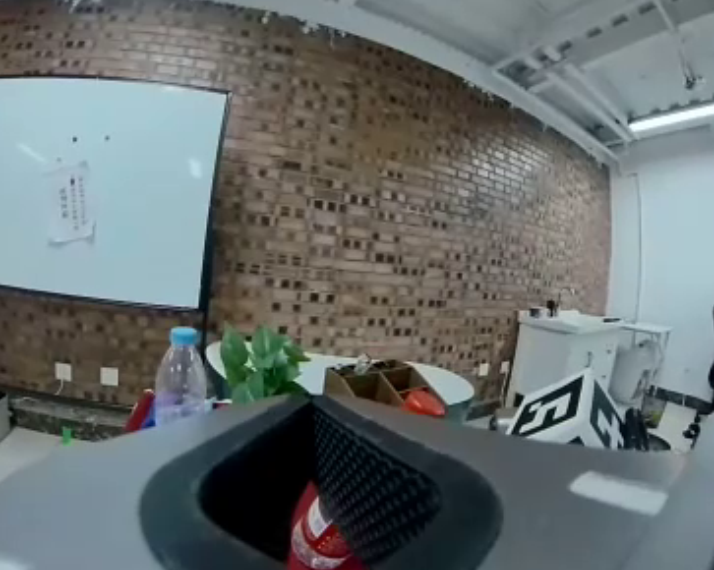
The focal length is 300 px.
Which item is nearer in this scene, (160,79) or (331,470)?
(331,470)

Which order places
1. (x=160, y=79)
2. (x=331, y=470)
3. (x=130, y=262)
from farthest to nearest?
1. (x=160, y=79)
2. (x=130, y=262)
3. (x=331, y=470)

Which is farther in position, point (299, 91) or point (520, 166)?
point (520, 166)

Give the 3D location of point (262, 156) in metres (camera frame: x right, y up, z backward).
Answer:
(-0.469, 0.657, -1.365)

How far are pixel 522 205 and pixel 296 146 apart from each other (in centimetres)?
184.4

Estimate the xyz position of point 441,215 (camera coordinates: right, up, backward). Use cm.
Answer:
(55.1, 44.1, -187.7)

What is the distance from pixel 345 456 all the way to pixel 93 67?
192.4cm

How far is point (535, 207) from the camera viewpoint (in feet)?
7.634

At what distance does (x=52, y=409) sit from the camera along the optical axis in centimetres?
101.8

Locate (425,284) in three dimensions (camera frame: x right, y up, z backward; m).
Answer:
(0.431, 0.003, -1.869)

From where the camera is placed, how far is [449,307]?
1975 mm

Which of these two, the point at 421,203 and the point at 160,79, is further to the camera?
the point at 421,203

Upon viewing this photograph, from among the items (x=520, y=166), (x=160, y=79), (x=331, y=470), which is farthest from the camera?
(x=520, y=166)

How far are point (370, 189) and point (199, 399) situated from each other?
4.953 ft

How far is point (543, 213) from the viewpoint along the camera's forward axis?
238.5 centimetres

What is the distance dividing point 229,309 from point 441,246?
133.6 centimetres

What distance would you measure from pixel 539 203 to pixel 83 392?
11.291ft

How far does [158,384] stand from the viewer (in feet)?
0.995

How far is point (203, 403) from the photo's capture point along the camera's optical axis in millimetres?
337

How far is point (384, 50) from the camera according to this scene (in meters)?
1.609

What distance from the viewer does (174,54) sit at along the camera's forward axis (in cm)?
108.4

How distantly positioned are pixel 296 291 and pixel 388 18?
2.088 metres

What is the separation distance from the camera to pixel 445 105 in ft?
6.039
